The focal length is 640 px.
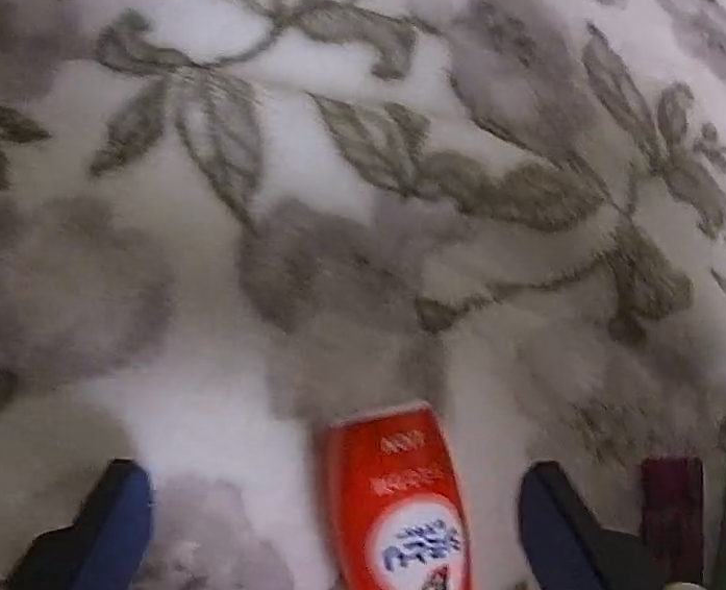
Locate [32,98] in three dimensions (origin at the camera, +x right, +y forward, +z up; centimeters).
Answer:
(-7.9, 13.4, 4.8)

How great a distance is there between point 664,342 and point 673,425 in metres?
0.025

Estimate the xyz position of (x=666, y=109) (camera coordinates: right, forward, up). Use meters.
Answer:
(0.111, 0.209, 0.068)

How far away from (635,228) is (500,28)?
76 millimetres

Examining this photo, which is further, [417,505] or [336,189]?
[336,189]

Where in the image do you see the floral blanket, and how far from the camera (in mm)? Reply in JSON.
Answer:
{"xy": [125, 59], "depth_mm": 144}

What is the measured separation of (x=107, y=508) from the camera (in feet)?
0.305

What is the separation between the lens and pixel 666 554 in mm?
151

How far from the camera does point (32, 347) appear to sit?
0.397ft

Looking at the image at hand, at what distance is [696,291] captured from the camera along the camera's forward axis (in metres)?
0.175

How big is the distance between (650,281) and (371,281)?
0.082 meters

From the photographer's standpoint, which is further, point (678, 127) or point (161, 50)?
point (678, 127)

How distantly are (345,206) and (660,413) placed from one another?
0.354 feet

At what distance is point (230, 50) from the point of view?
0.505ft

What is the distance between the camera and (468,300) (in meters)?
0.158

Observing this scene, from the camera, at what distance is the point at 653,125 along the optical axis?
0.203 meters

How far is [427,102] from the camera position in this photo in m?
0.170
